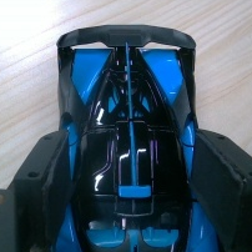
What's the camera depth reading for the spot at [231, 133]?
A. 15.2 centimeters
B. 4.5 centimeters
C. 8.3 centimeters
A.

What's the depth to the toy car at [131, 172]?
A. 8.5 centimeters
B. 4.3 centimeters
A.

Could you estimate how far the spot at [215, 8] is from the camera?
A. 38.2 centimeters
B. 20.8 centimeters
B.

